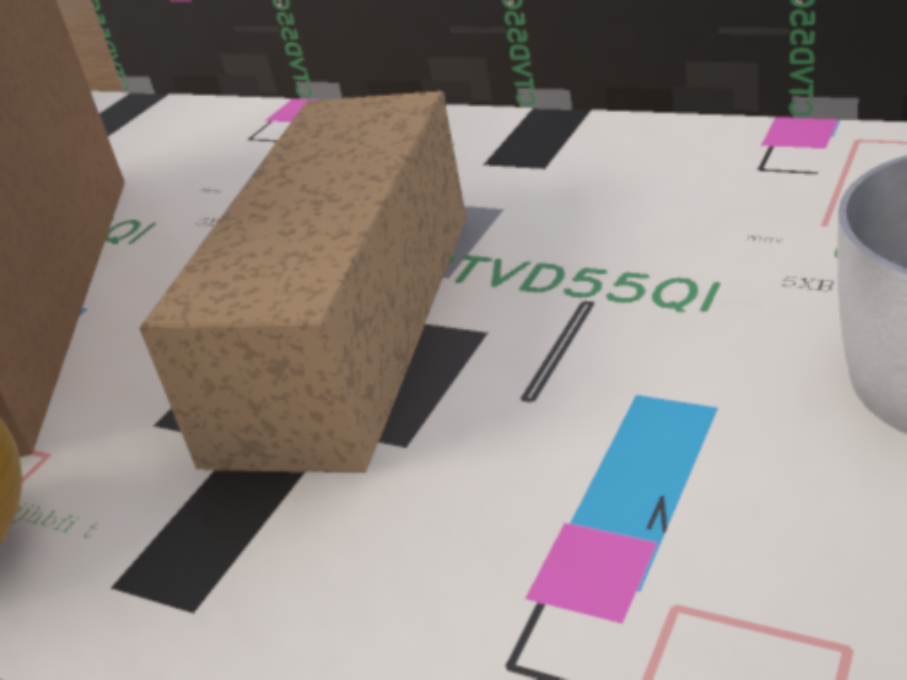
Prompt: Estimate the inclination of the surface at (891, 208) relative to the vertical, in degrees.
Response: 2

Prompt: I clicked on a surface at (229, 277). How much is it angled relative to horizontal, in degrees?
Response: 0

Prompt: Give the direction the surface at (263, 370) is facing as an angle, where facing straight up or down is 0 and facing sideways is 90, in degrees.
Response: 90

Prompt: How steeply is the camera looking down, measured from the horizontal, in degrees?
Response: 35

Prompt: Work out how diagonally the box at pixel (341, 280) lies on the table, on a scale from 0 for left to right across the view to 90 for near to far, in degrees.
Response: 78

